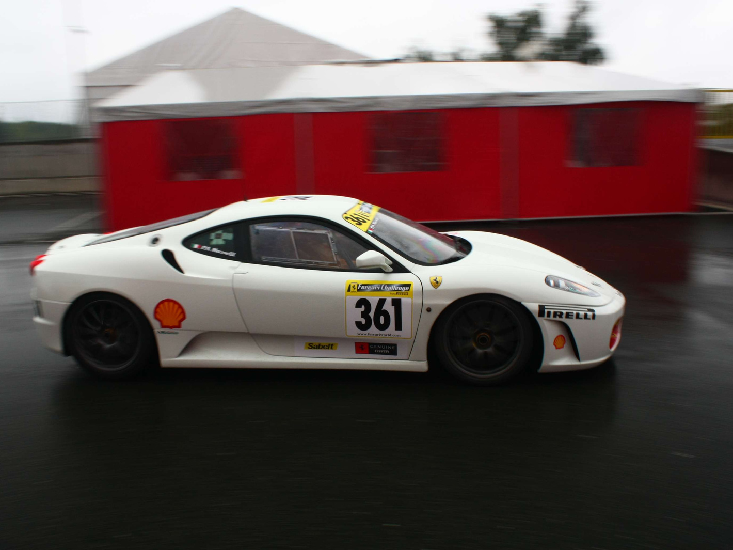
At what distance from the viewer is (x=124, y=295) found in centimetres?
447

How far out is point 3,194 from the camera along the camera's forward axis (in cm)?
2017

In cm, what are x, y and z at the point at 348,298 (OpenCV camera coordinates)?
(-11, 15, 428)

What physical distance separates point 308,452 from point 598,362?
197 centimetres

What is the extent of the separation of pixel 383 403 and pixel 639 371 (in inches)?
71.3

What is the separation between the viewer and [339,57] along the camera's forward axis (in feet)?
68.8

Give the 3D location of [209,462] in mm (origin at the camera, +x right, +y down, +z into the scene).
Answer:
(-800, 956, 3464)

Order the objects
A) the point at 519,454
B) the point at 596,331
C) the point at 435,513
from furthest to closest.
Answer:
the point at 596,331, the point at 519,454, the point at 435,513

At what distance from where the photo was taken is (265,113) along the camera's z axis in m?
11.5

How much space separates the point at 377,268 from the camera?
4346 millimetres

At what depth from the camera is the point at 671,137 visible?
1201 cm

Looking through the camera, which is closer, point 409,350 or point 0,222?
point 409,350

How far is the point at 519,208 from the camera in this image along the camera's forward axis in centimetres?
1197

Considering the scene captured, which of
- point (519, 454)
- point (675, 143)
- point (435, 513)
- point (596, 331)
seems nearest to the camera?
point (435, 513)

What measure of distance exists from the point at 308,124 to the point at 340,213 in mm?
7249

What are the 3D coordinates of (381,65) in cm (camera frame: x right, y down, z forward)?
(29, -407, 1328)

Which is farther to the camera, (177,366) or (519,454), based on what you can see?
(177,366)

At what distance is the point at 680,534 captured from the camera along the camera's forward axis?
9.23 ft

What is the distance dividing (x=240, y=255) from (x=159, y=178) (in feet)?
25.5

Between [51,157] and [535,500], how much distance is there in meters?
20.7

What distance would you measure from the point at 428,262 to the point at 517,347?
2.56 feet

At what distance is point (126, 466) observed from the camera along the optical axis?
3.46 meters
